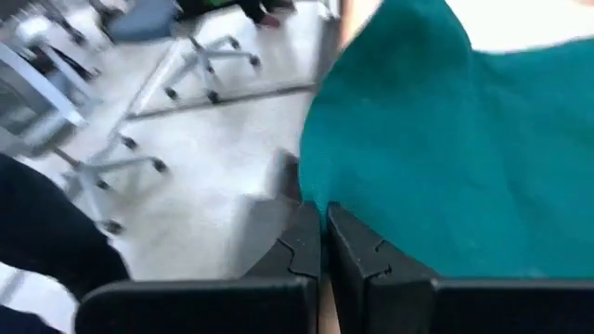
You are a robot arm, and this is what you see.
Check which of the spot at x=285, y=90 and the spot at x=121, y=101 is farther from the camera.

The spot at x=121, y=101.

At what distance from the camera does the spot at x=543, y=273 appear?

Roughly 14.3 centimetres.

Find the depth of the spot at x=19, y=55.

Roughly 105.8 centimetres.

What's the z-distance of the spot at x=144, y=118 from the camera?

Roughly 196.1 centimetres.

